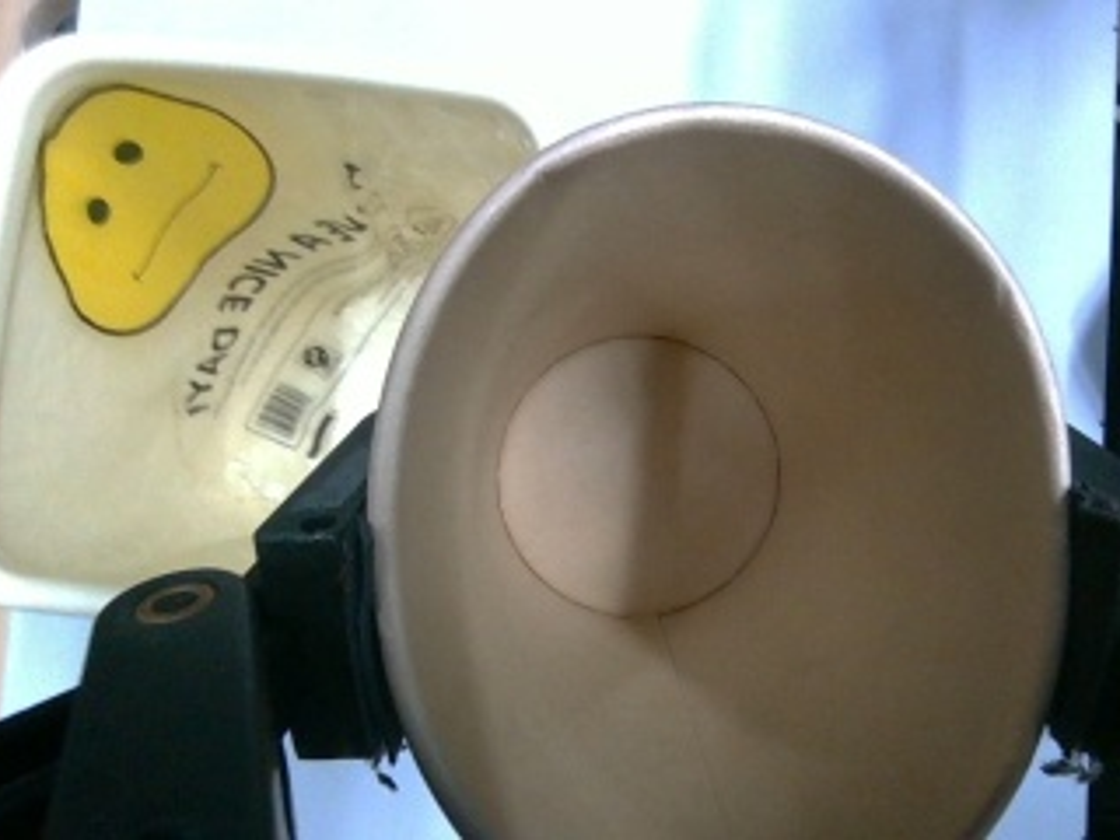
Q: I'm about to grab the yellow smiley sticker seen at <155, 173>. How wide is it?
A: 7 centimetres
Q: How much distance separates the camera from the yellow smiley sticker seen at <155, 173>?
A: 25 centimetres
